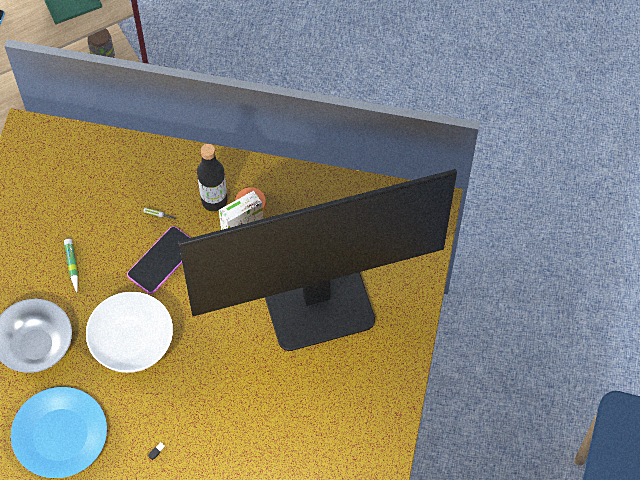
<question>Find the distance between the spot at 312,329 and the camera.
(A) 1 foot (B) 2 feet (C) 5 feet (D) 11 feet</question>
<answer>(D)</answer>
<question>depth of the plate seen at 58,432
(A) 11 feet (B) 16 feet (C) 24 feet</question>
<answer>(A)</answer>
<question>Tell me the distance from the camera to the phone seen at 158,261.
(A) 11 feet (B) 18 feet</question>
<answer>(A)</answer>
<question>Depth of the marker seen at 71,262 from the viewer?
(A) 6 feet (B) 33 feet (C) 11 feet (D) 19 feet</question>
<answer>(C)</answer>
